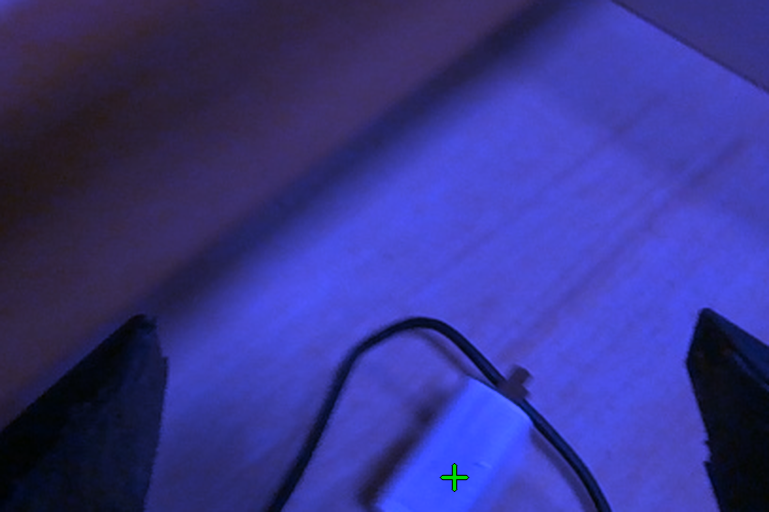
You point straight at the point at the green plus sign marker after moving 0.9 inches right and 4.4 inches down.
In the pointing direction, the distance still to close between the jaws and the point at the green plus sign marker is 2.7 inches.
